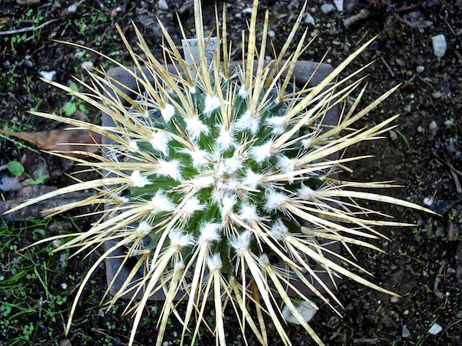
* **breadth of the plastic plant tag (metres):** 0.015
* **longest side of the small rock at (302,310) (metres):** 0.018
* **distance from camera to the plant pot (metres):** 0.333
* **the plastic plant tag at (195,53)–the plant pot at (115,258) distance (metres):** 0.098
